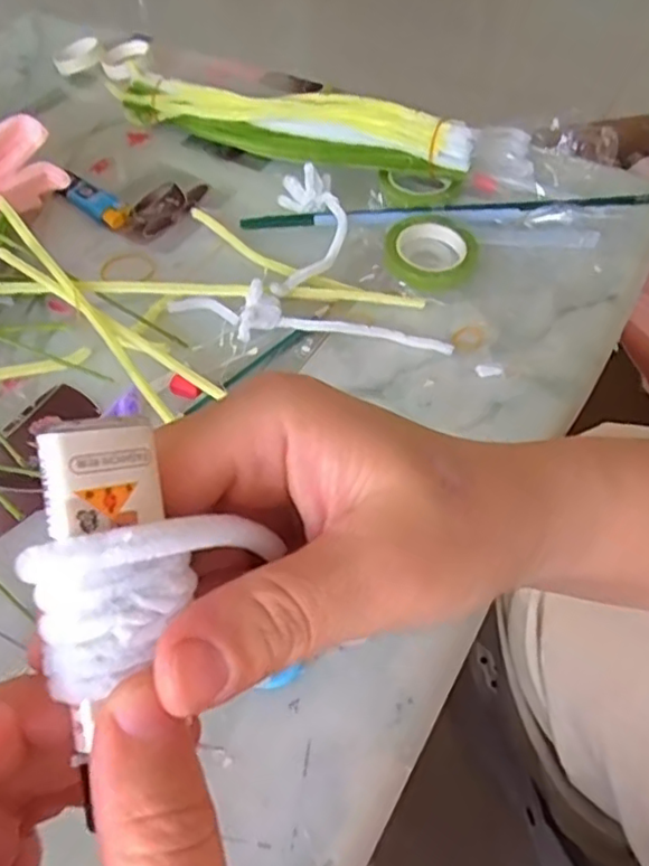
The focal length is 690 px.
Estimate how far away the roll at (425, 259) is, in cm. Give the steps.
Endpoints: (384, 252), (478, 252)
Physical span ≈ 6.4 cm
Span in pixels = 478 - 384 = 94 px
Depth = focal length × physical span / span in pixels = 690 × 6.4 / 94 = 47.0 cm
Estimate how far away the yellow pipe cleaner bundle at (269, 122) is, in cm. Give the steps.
Endpoints: (124, 107), (473, 143)
Physical span ≈ 27.5 cm
Span in pixels = √((473 - 124)² + (143 - 107)²) = 351 px
Depth = focal length × physical span / span in pixels = 690 × 27.5 / 351 = 54.1 cm
